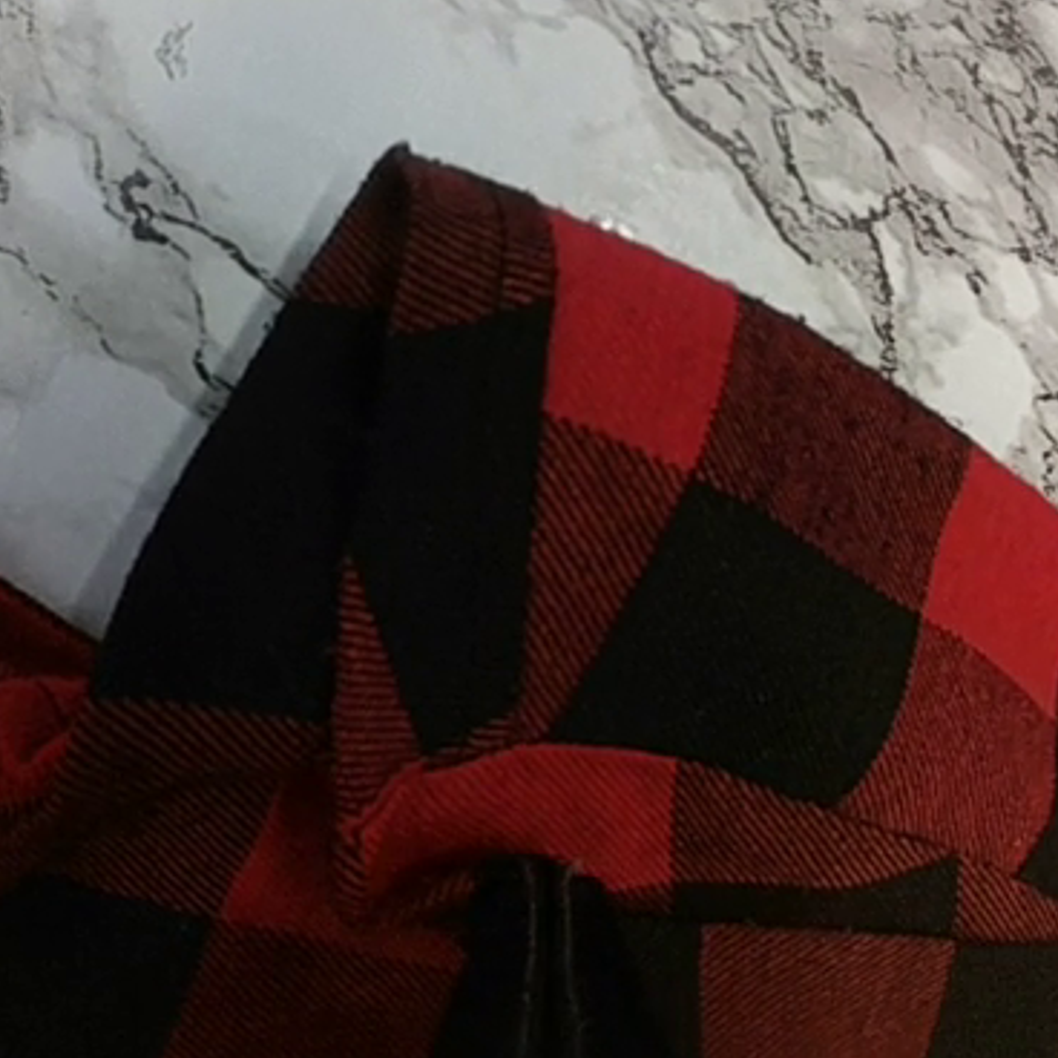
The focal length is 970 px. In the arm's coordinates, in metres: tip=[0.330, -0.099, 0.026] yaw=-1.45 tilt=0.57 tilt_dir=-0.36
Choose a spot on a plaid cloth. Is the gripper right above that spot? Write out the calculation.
Plaid cloth: pixel (593, 694)
Where the gripper would land: (507, 851)
Offset right in the image ≈ 0.004 m
Offset up in the image ≈ 0.026 m
Image right, in the arm's axes = (cos(yaw), sin(yaw)) = (cos(-1.45), sin(-1.45)) = (0.121, -0.993)
Image up, in the arm's axes = (-sin(yaw), cos(yaw)) = (0.993, 0.121)
Move = offset right × image right + offset up × image up = 0.004 × (0.121, -0.993) + 0.026 × (0.993, 0.121) = (0.026, -0.001) m
New position = tip + move = (0.330, -0.099) + (0.026, -0.001) = (0.356, -0.100) m
Length of the move = √(0.026² + (-0.001)²) = 0.026 m
Lined up (within 0.02 m)? 0.026 ≥ 0.02, so no
